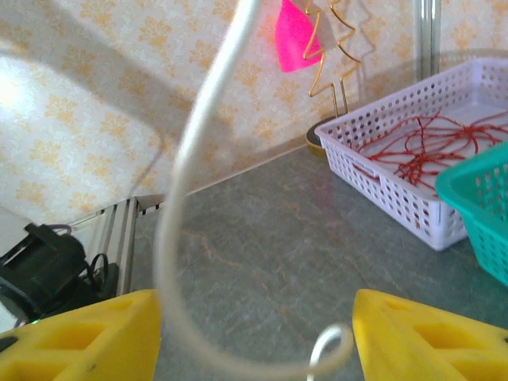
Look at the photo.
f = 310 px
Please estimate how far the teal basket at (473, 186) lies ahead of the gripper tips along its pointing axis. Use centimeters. 19.6 centimetres
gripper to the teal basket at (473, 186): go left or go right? Right
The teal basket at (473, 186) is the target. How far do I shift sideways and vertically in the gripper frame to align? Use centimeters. Right 20.6 centimetres and down 5.4 centimetres
